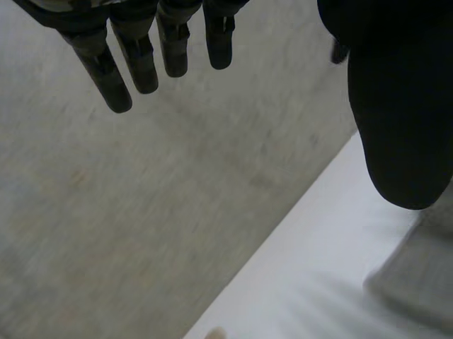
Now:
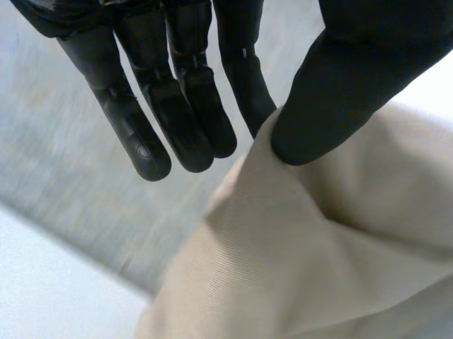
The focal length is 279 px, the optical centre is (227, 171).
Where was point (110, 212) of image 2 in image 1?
[64, 325]
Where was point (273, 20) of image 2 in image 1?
[218, 179]
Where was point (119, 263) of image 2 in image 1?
out of view
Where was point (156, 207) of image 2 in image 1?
[104, 323]
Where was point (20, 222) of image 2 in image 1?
out of view
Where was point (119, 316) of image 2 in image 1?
out of view
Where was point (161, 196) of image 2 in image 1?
[109, 314]
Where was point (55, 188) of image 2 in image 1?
[23, 301]
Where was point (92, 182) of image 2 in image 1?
[54, 298]
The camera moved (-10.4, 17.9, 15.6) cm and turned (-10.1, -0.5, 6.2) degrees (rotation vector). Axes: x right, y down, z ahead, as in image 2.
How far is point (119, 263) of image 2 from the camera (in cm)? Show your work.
In image 1: out of view, so can't triangulate
Depth by eye ≈ 47.9 cm
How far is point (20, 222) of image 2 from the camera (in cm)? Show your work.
In image 1: out of view, so can't triangulate
Depth by eye ≈ 43.3 cm
